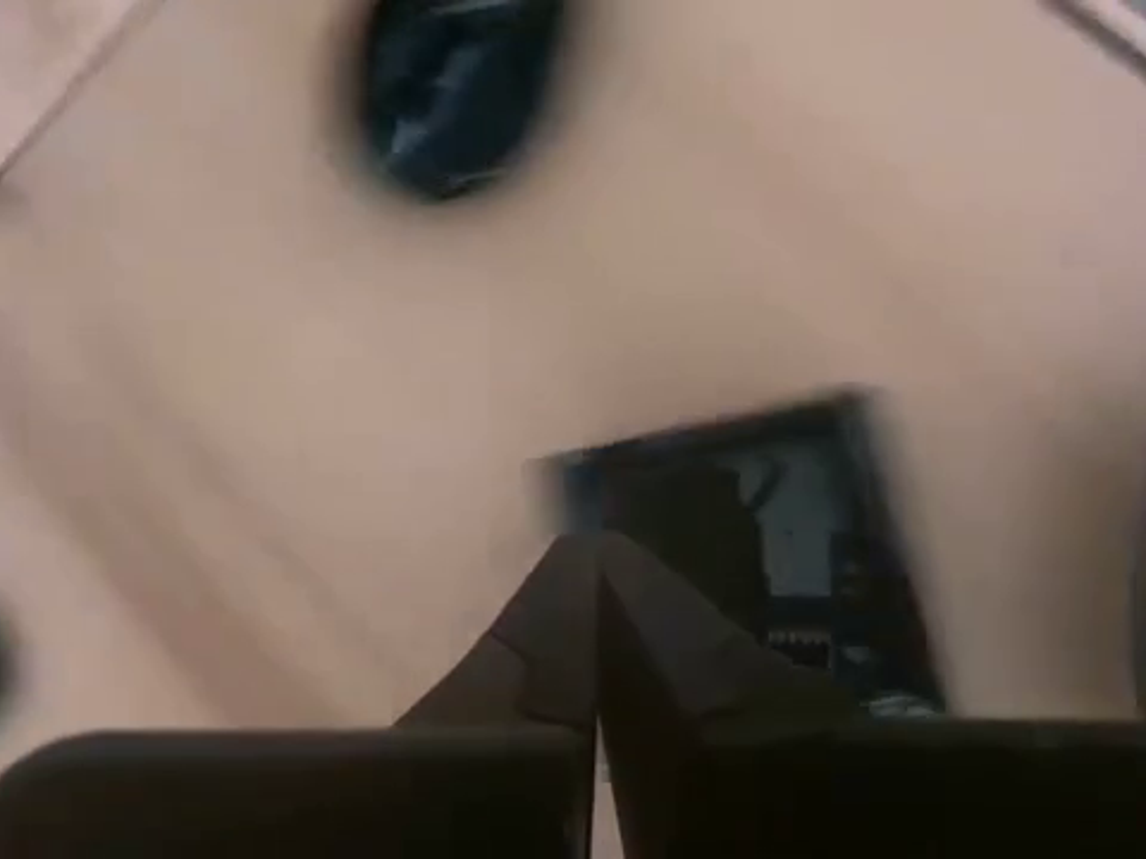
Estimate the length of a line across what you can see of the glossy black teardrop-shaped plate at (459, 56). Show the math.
Real size ~ 4.2 cm
Opposite edges: (359, 100), (545, 100)
Size in the image = 545 - 359 = 186 px
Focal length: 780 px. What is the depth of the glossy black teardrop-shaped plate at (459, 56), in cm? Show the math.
Distance = focal length * real size / size in the image = 780 * 4.2 / 186 = 17.6 cm
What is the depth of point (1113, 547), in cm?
14.8
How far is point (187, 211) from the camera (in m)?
0.191
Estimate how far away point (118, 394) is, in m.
0.242
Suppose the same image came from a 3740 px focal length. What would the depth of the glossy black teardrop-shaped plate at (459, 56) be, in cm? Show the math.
Distance = focal length * real size / size in the image = 3740 * 4.2 / 186 = 84.5 cm
